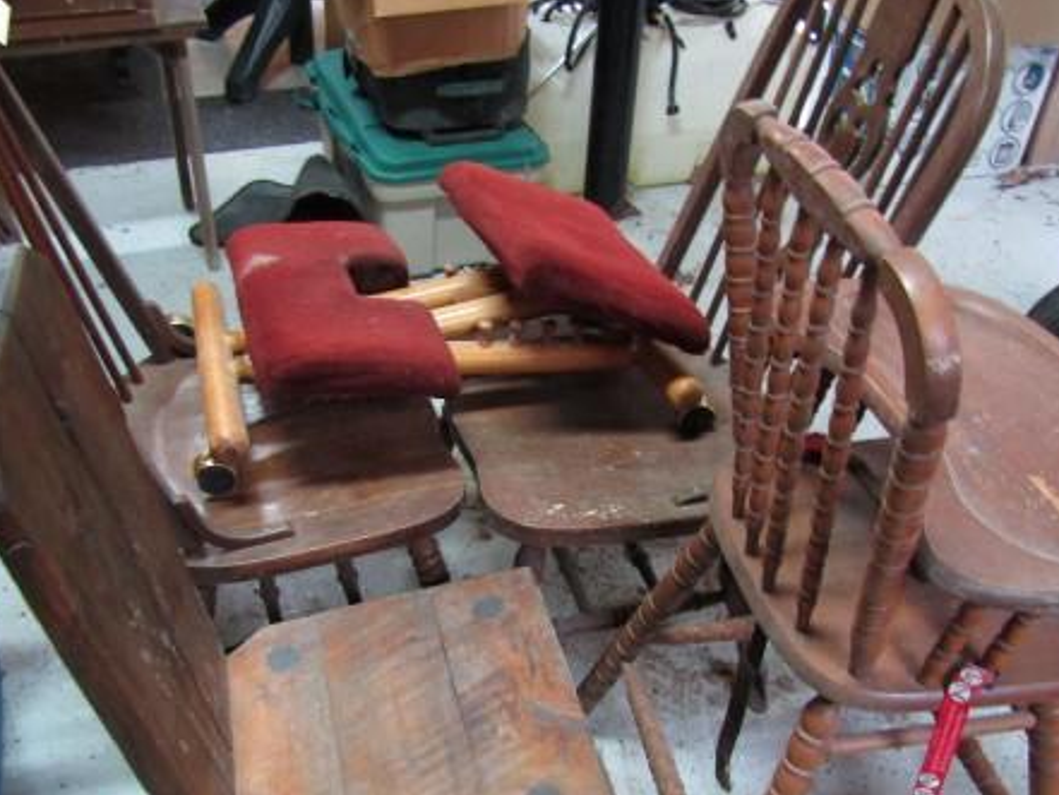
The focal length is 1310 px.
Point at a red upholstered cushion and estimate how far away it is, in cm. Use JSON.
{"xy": [570, 255], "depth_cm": 157.8}
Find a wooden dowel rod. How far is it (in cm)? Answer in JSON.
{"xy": [510, 356], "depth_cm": 169.4}
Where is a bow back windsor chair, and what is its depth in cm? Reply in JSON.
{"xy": [836, 87], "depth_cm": 166.9}
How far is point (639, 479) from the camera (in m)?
1.61
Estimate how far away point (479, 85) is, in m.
2.55
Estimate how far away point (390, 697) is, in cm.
138.6
